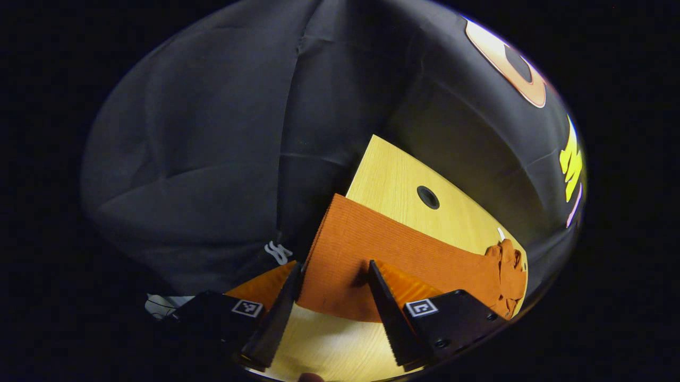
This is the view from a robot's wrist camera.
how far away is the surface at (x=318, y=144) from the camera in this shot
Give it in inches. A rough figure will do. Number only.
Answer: 15
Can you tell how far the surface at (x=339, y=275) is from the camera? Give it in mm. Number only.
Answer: 114
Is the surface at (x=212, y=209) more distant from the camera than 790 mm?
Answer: No.
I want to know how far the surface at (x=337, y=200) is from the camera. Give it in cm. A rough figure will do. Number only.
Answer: 16
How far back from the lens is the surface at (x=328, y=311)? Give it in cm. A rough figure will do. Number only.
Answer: 9
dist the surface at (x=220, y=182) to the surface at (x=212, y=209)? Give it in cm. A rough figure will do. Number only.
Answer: 9
